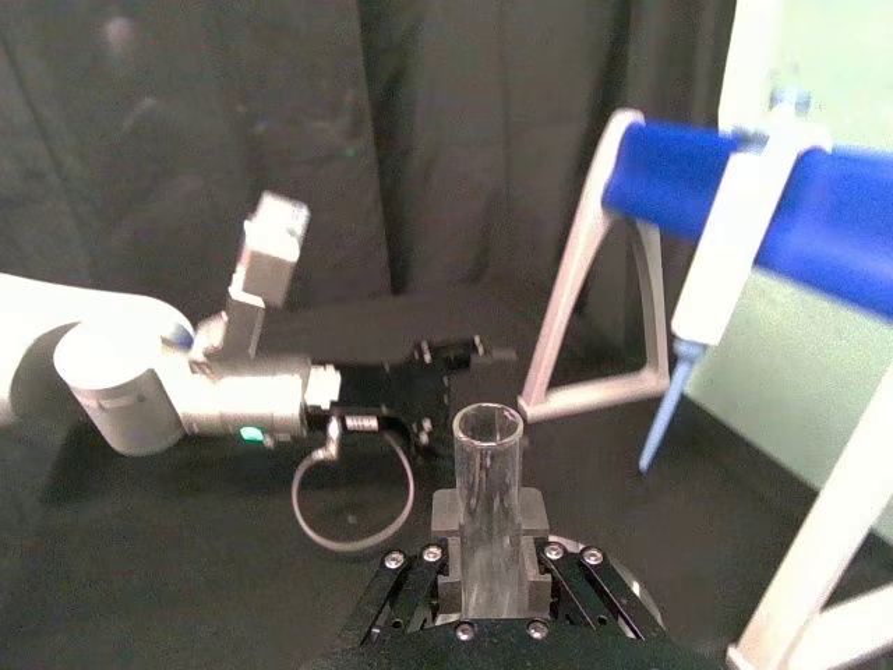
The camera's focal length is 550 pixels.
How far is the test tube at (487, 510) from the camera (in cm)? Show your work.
Real span ≈ 1.5 cm
Edges: (459, 511), (519, 510)
Span in the image = sqrt((519 - 459)^2 + (511 - 510)^2) = 60 px
Distance from the camera = focal length * real span / span in the image = 550 * 1.5 / 60 = 13.8 cm
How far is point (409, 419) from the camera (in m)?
0.362
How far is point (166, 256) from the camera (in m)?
0.708
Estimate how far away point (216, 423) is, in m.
0.359
